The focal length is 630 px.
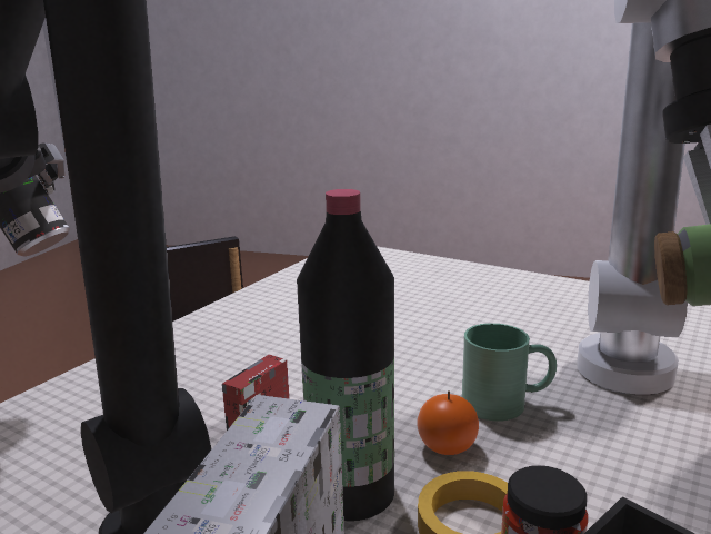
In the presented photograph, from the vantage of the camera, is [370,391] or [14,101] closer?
[14,101]

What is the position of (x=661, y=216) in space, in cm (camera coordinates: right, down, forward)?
(37.0, -6.1, 75.9)

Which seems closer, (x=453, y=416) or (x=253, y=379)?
(x=453, y=416)

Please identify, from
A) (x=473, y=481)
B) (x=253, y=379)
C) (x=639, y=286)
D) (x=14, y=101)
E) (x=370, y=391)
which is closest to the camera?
(x=14, y=101)

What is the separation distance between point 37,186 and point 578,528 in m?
0.68

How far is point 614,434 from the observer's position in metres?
0.73

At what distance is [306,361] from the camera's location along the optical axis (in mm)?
569

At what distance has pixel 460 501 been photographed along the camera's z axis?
2.053 feet

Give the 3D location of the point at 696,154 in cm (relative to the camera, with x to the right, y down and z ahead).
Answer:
(28.1, -9.3, 51.8)

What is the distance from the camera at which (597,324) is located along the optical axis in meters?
0.80

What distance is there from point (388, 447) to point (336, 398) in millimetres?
83

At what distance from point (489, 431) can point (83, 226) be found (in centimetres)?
51.2

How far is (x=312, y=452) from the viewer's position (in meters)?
0.37

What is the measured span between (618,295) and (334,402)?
16.52 inches

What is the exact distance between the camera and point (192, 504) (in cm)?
33.2

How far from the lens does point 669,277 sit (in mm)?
470

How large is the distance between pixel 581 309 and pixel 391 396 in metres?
0.59

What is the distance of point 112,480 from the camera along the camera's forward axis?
48.5cm

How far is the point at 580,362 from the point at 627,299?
118 millimetres

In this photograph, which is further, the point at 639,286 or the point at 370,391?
the point at 639,286

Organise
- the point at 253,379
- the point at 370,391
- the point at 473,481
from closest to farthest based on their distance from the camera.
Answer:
1. the point at 370,391
2. the point at 473,481
3. the point at 253,379

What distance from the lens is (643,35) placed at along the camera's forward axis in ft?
2.38

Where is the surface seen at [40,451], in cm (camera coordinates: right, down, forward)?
(-36.2, 21.1, 72.1)
